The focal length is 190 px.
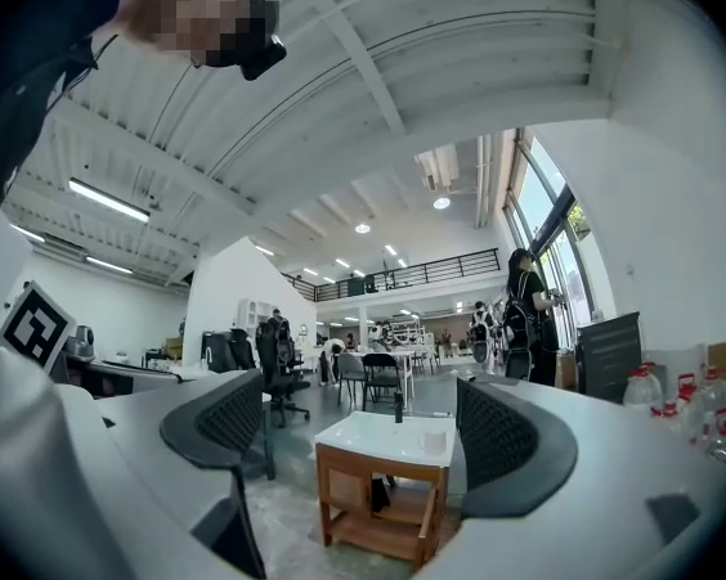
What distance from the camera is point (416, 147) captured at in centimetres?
125.1

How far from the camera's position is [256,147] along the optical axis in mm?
1333

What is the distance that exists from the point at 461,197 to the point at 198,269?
7.35m

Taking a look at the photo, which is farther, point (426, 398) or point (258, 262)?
point (258, 262)

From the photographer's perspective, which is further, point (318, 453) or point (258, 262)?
point (258, 262)

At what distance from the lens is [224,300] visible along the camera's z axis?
316.3 centimetres

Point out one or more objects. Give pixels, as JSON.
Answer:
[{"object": "far-off sink cabinet", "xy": [385, 489]}]

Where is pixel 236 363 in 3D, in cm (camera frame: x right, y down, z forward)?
(-164.1, 98.3, 219.1)

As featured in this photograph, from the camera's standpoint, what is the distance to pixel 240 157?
139.7cm

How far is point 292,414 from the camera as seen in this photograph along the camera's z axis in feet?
6.99

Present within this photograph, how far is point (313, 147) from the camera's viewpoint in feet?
4.69

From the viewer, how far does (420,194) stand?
5.91m

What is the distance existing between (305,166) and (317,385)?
13.120ft

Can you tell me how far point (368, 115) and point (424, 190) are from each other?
5.29 meters

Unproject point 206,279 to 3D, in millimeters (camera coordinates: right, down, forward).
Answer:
(-2676, -145, 2769)

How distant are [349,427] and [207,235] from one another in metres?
3.33

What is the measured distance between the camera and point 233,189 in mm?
1766
